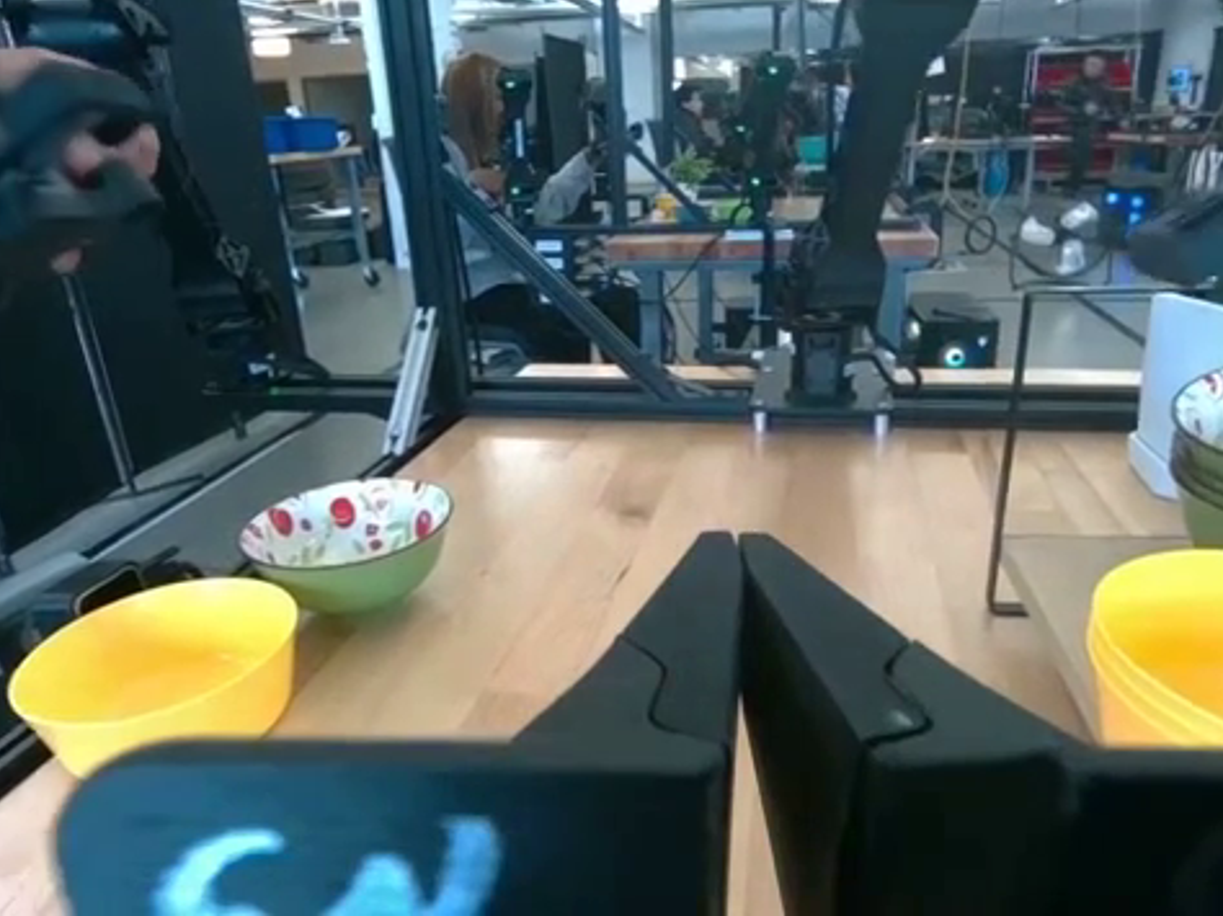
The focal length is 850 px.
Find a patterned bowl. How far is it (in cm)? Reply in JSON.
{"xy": [341, 571], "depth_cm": 49.7}
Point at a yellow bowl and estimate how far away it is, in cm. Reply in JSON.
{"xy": [166, 669], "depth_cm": 46.9}
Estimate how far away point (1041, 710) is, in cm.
42.3
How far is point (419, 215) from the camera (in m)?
0.901
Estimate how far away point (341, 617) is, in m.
0.546
